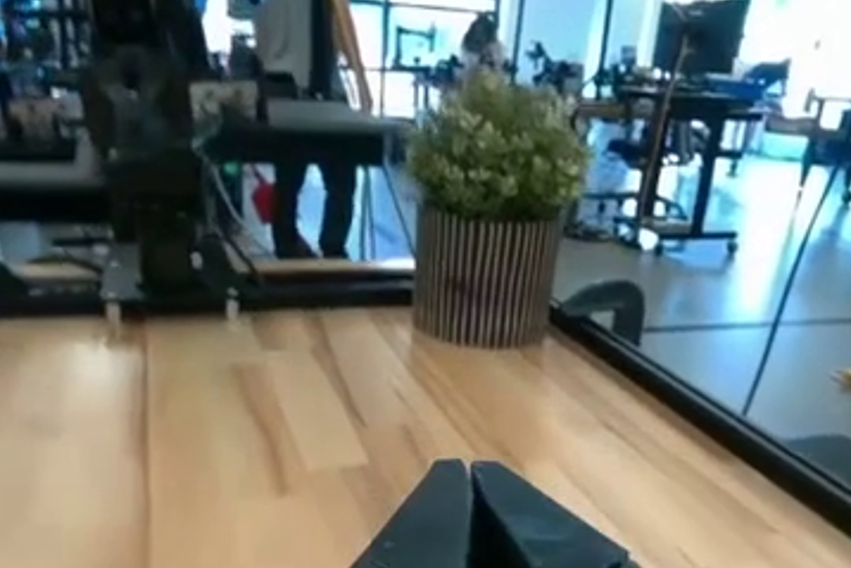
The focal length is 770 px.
End to end, the potted plant spans about 23.5 cm.
The potted plant is approximately 12.7 cm in width.
The potted plant has a depth from the camera of 63.4 cm.
